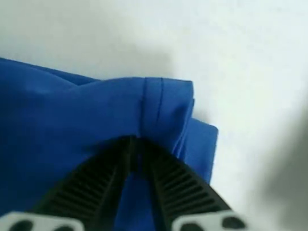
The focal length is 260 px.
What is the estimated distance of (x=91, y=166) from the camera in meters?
0.106

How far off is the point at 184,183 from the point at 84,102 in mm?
57

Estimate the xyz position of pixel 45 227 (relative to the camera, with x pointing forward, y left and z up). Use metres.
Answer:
(0.072, 0.030, -0.031)

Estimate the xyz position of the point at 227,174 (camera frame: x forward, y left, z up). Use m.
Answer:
(0.144, -0.040, -0.033)

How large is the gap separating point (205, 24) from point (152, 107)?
46 millimetres

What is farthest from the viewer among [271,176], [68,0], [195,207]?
[271,176]

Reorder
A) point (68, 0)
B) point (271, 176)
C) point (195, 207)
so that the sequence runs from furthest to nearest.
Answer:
point (271, 176)
point (68, 0)
point (195, 207)

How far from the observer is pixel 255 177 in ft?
0.474

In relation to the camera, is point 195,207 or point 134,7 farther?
point 134,7

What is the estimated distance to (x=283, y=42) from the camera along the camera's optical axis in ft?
0.402

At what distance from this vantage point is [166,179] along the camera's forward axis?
100 millimetres

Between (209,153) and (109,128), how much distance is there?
0.169ft

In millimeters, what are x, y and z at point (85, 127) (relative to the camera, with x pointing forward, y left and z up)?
(122, 32, -6)

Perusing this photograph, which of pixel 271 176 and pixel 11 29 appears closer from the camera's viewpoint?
pixel 11 29

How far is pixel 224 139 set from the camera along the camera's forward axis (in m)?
0.138

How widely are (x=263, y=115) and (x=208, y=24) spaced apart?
54 millimetres

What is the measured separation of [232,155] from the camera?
0.460 feet

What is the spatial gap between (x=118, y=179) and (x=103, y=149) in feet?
0.072

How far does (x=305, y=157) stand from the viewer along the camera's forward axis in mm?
140

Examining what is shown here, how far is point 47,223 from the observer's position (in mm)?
73

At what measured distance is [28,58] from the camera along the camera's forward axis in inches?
4.91

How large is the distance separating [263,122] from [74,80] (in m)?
0.098

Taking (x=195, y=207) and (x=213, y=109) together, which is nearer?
(x=195, y=207)
